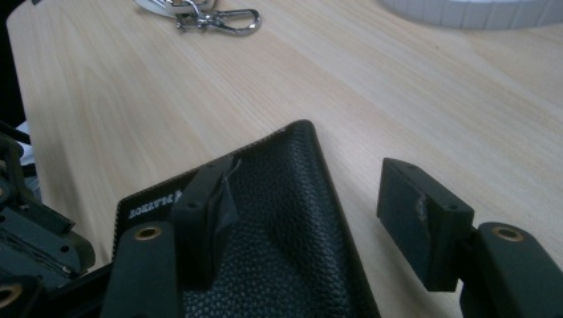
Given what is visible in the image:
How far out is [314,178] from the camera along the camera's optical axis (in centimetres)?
10.6

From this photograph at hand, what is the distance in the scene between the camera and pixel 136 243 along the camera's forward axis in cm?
6.6

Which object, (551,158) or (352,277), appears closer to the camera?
(352,277)

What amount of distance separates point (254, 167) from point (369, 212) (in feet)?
0.177

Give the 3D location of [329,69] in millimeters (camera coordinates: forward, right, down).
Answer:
(166, 28, -51)

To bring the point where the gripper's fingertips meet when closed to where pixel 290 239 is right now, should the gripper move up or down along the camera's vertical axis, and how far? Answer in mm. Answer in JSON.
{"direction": "down", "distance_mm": 20}

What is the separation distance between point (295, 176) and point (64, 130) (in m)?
0.209

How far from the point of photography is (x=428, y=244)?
7.2 cm

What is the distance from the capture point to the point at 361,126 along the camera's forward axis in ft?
0.473

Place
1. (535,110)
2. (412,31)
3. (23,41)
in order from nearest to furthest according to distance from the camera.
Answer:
(535,110) < (412,31) < (23,41)

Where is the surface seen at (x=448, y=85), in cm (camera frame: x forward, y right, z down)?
(13.9, 8.1, -3.6)

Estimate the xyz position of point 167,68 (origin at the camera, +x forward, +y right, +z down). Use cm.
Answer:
(21.4, -8.4, -6.8)

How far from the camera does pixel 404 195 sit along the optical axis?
0.083 meters

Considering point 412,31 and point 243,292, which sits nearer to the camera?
point 243,292

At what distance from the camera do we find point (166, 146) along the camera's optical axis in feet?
0.592

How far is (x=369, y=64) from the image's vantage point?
158 mm

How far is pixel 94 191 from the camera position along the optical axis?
0.183m

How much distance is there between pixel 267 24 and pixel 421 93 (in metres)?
0.115

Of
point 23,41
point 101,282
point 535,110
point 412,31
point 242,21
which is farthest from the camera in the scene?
point 23,41

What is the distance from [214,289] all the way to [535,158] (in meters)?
0.133

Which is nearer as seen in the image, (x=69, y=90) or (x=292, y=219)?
(x=292, y=219)

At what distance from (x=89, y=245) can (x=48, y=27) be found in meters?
0.304

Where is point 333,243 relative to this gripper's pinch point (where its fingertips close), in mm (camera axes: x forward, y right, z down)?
(-22, 8, 20)

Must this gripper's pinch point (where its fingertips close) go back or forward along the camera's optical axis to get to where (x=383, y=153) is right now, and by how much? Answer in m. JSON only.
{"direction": "forward", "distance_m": 0.023}

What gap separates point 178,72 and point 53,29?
0.206 metres

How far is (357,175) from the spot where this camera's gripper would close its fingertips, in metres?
0.035

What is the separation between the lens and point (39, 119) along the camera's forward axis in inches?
9.40
